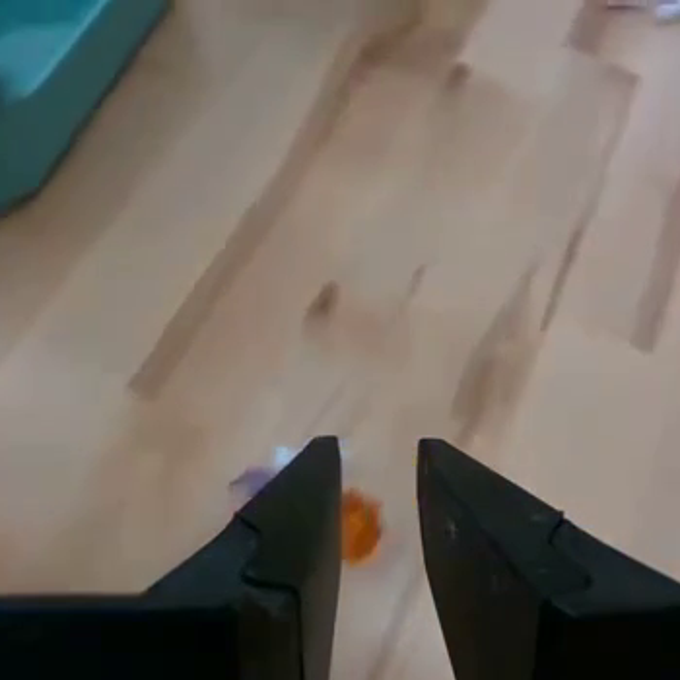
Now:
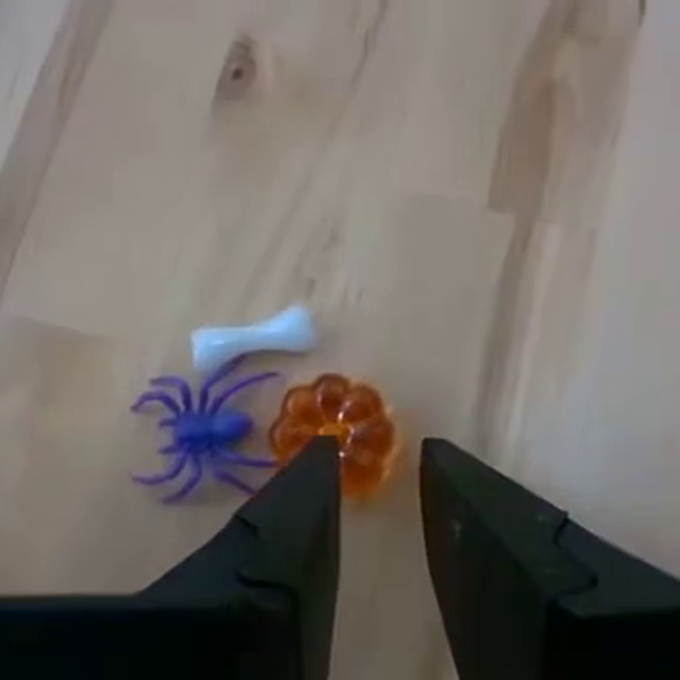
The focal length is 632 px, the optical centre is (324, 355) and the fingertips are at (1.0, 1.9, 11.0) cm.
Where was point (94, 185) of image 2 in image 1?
[226, 346]
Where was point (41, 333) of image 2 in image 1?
[178, 423]
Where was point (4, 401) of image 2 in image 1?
[148, 461]
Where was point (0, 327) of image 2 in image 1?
[152, 412]
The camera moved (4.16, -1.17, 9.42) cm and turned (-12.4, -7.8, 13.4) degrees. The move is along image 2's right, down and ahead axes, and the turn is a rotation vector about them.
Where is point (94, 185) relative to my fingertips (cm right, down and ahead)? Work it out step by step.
Same point in image 1: (226, 346)
Lens distortion: small
With the camera's turn undone = (226, 346) rotated by (12.4, 7.8, -13.4) degrees = (296, 222)
Parallax in x = 296 − 94 = 202 px
Pixels from centre = 296 − 324 = -28 px
Depth = (focal length × move right − pixels from centre × move ahead) ÷ parallax = (632 × 4.16 − (-28) × 9.42) ÷ 202 = (2629.12 − (-263.76)) ÷ 202 = 2892.88 ÷ 202 = 14.3 cm
Right of the camera = (x − centre x) × depth ÷ focal length = (94 − 324) × 14.3 ÷ 632 = -5.2 cm
Down from the camera = (y − centre y) × depth ÷ focal length = (185 − 355) × 14.3 ÷ 632 = -3.8 cm
From the fingertips = (right, down, depth) − fingertips = (-5.2, -3.8, 14.3) − (1.0, 1.9, 11.0) = (-6.2, -5.7, 3.3) cm
Would the fingertips close on that exact spot? no
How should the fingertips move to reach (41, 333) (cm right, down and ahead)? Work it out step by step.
Same point in image 1: (178, 423)
Lens distortion: small
With the camera's turn undone = (178, 423) rotated by (12.4, 7.8, -13.4) degrees = (270, 308)
Parallax in x = 270 − 41 = 229 px
Pixels from centre = 270 − 324 = -54 px
Depth = (focal length × move right − pixels from centre × move ahead) ÷ parallax = (632 × 4.16 − (-54) × 9.42) ÷ 229 = (2629.12 − (-508.68)) ÷ 229 = 3137.8 ÷ 229 = 13.7 cm
Right of the camera = (x − centre x) × depth ÷ focal length = (41 − 324) × 13.7 ÷ 632 = -6.1 cm
Down from the camera = (y − centre y) × depth ÷ focal length = (333 − 355) × 13.7 ÷ 632 = -0.5 cm
From the fingertips = (right, down, depth) − fingertips = (-6.1, -0.5, 13.7) − (1.0, 1.9, 11.0) = (-7.1, -2.4, 2.7) cm
Would the fingertips close on that exact spot? no
